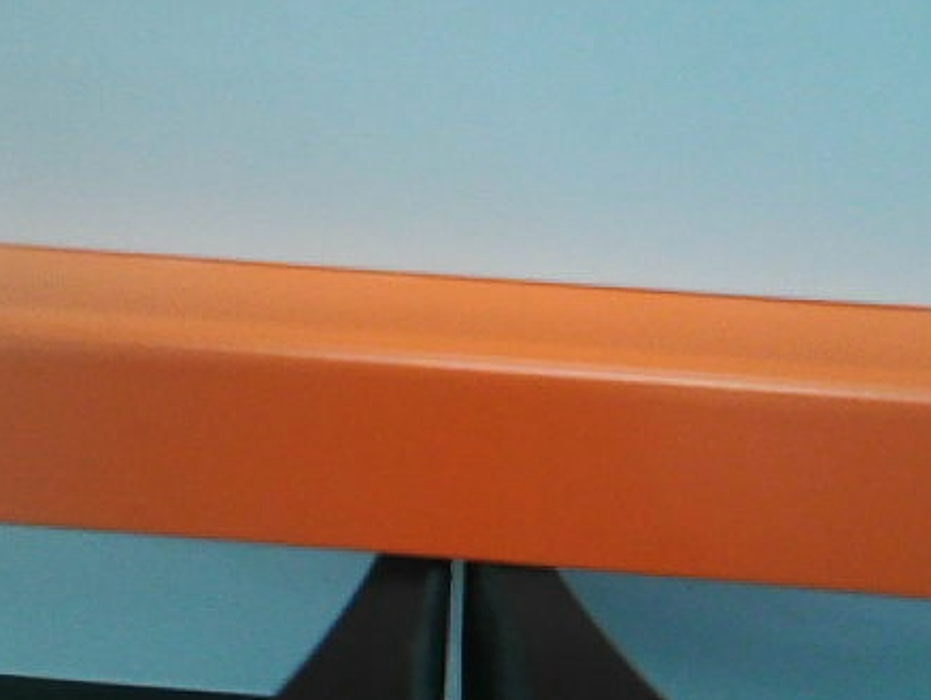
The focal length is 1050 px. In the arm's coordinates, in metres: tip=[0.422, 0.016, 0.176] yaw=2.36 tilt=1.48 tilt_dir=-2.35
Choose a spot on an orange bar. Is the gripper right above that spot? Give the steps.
Orange bar: at (917, 452)
Going straight down, the gripper lands at: (464, 585)
Error right in the image ~ 0.040 m
Error up in the image ~ -0.016 m (as if seen from straight overhead; perspective puts the point's pixel above the landing spot)
Image right, in the arm's axes = (cos(yaw), sin(yaw)) = (cos(2.36), sin(2.36)) = (-0.710, 0.704)
Image up, in the arm's axes = (-sin(yaw), cos(yaw)) = (-0.704, -0.710)
Move = error right * image right + error up * image up = 0.040 * (-0.710, 0.704) + (-0.016) * (-0.704, -0.710) = (-0.017, 0.040) m
Goal = tip + move = (0.422, 0.016) + (-0.017, 0.040) = (0.405, 0.056) m
Length of the move = sqrt((-0.017)**2 + 0.040**2) = 0.043 m
Lined up (within 0.02 m)? 0.043 >= 0.02, so no
